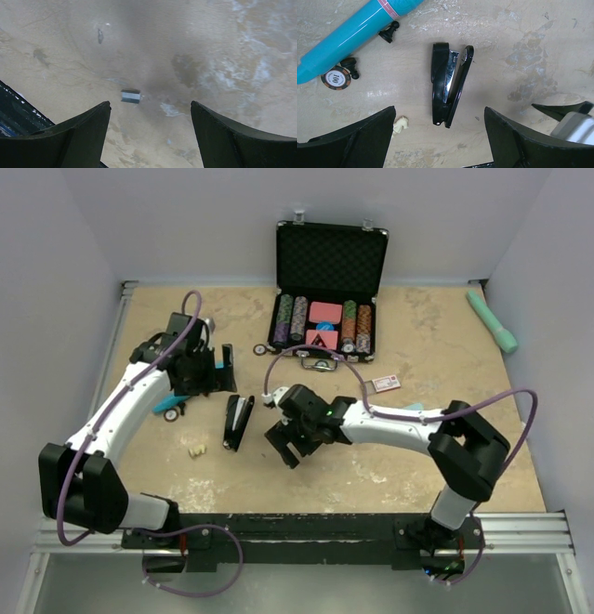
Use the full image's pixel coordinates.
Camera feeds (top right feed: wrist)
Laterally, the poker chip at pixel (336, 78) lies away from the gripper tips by 0.17 m left.
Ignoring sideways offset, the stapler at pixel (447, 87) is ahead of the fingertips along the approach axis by 0.09 m.
